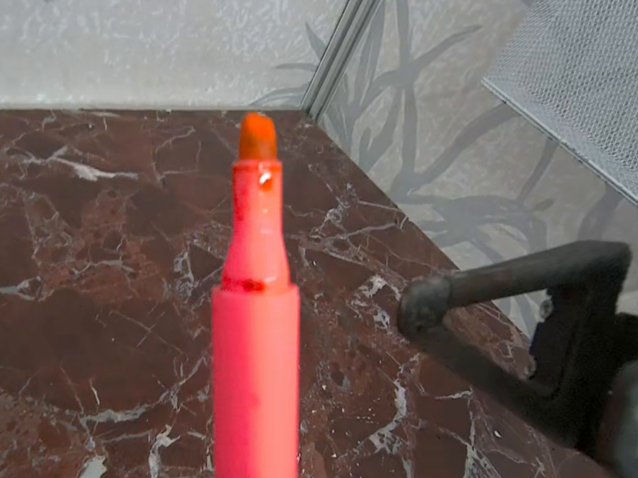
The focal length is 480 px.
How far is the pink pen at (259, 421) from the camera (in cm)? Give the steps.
True span ≈ 1.4 cm
Edges: (214, 421), (298, 421)
Span in pixels = 298 - 214 = 84 px
Depth = focal length × true span / span in pixels = 480 × 1.4 / 84 = 8.0 cm
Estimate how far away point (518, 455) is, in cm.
47.6
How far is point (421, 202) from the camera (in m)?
0.77
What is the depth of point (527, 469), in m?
0.47
